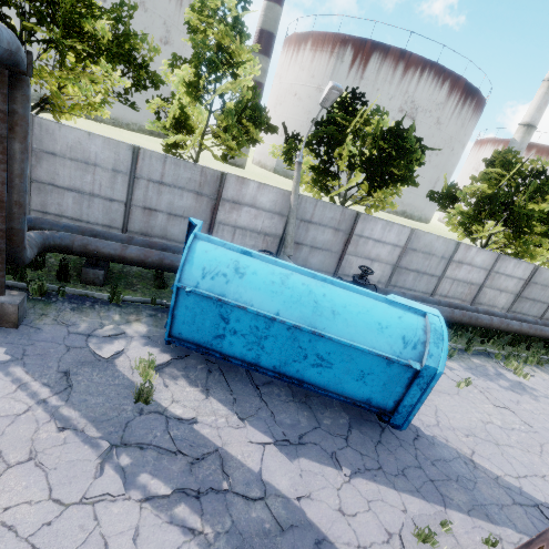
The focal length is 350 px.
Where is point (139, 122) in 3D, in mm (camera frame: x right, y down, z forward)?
(-26596, -29470, 72772)

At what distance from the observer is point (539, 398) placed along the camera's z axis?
12178mm

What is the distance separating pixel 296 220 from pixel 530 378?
36.9 ft

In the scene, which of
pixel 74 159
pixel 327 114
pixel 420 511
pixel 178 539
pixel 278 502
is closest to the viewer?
pixel 178 539

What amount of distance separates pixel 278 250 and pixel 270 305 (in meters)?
7.68

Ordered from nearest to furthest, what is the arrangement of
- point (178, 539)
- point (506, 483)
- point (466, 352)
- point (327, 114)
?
point (178, 539), point (506, 483), point (466, 352), point (327, 114)

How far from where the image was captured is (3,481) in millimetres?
4487

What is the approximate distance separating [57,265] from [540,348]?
72.4 feet

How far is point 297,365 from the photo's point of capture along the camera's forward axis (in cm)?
738

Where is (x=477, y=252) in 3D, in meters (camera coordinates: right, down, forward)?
(10.06, -1.03, 17.67)

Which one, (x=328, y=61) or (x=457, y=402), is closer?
(x=457, y=402)

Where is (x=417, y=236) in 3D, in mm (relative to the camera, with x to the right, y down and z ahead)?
(6510, -1649, 16311)

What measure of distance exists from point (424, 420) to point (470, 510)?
2.48 meters

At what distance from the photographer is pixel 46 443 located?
512 cm

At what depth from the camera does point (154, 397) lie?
6.73 m

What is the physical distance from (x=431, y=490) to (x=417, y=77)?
8759 centimetres

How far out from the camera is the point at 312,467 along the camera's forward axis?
6.23 metres

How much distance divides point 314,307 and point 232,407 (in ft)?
8.72

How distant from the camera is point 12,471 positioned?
464 cm

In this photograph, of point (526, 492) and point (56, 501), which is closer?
point (56, 501)

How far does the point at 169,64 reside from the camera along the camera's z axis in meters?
16.7

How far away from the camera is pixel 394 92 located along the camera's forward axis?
7786 centimetres

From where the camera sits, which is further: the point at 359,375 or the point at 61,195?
the point at 61,195
